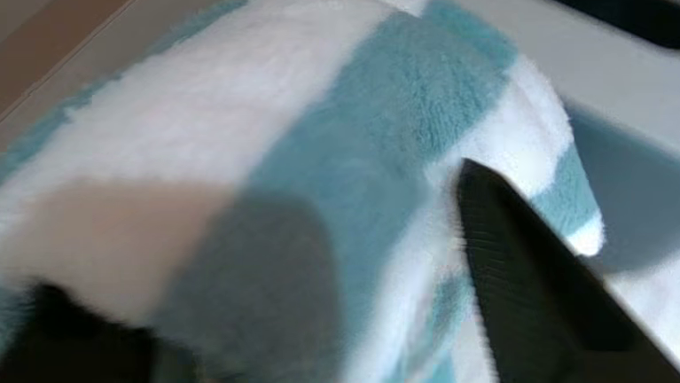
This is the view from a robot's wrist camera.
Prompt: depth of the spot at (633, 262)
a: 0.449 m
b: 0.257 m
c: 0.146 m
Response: b

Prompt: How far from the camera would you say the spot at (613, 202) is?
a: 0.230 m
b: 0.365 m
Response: a

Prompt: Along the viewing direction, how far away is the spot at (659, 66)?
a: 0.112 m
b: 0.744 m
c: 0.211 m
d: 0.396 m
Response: c

